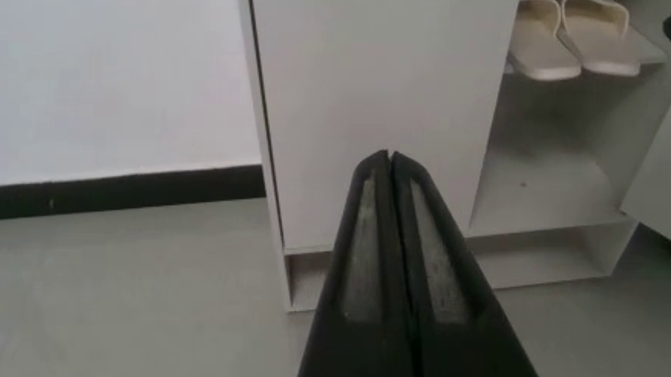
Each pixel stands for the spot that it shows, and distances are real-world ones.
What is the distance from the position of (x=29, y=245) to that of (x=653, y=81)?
103.4 centimetres

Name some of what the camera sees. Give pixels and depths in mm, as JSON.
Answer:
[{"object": "cream slippers", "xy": [578, 34], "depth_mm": 639}]

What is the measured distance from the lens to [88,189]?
0.916 metres

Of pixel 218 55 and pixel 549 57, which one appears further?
pixel 218 55

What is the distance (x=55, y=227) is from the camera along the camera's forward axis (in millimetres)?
925

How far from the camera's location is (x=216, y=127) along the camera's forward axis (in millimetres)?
879

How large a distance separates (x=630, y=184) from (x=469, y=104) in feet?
1.145

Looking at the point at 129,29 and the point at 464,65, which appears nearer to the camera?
the point at 464,65

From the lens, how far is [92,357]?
0.759m

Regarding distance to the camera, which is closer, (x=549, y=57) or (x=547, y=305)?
(x=549, y=57)

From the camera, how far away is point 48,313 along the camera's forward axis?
2.660 feet

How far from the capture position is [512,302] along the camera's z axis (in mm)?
796

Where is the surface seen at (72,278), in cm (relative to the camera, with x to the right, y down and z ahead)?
(-44.2, 15.1, 85.4)

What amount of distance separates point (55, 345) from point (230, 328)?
26.5cm

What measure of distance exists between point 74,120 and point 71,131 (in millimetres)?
23

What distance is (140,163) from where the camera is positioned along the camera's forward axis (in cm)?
90.1

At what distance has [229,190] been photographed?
37.68 inches

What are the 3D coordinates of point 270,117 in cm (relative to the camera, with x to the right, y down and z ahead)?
(-6.6, -7.3, 51.9)
